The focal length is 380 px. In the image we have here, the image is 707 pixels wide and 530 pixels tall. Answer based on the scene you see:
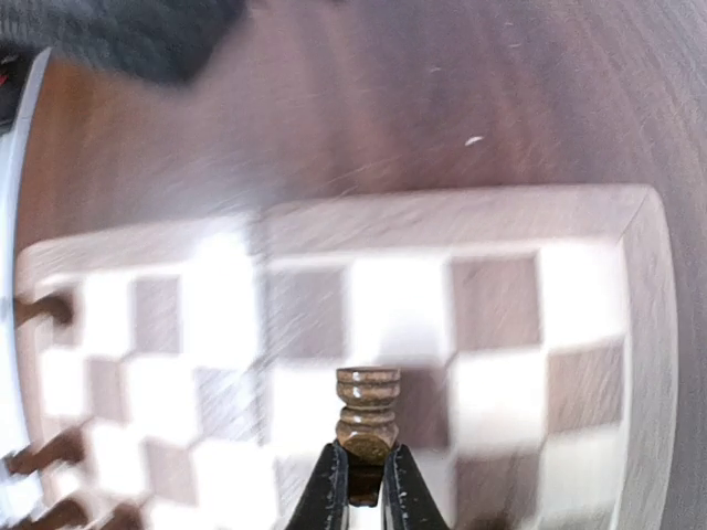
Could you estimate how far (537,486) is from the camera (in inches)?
3.82

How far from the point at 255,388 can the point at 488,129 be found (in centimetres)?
13.2

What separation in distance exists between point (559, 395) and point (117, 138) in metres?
0.23

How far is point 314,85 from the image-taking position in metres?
0.16

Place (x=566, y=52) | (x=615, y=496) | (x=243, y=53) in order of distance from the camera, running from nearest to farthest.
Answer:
(x=615, y=496)
(x=566, y=52)
(x=243, y=53)

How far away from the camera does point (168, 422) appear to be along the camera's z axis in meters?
0.12

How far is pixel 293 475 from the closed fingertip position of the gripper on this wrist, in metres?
0.03

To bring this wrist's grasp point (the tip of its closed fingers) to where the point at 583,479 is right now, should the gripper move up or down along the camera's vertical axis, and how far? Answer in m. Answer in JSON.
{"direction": "down", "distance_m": 0.018}

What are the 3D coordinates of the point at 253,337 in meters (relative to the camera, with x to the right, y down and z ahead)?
(-0.034, 0.024, 0.116)

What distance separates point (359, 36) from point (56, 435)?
240mm

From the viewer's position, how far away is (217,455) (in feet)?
0.37

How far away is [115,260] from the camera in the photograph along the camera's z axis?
129 mm

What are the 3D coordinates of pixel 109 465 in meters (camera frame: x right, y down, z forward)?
(-0.105, 0.086, 0.118)

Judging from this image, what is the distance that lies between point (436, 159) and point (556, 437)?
11.1 centimetres

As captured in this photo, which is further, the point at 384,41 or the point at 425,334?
the point at 384,41

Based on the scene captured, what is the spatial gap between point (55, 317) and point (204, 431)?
0.09m

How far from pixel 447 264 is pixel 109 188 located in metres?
0.17

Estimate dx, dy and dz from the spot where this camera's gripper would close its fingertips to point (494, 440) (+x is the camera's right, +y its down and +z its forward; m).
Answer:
(0.040, 0.000, 0.010)

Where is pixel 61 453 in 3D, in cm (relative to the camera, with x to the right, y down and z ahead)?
(-13.2, 8.5, 11.4)

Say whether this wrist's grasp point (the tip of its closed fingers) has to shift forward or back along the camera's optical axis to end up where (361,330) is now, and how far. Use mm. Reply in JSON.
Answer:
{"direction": "forward", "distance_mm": 20}

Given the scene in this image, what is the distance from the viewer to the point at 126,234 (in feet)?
0.43

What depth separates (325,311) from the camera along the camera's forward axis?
115mm

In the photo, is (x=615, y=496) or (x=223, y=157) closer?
(x=615, y=496)

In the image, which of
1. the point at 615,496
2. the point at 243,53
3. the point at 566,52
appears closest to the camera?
the point at 615,496

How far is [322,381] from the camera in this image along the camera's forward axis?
0.11 metres

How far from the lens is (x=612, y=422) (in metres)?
0.10
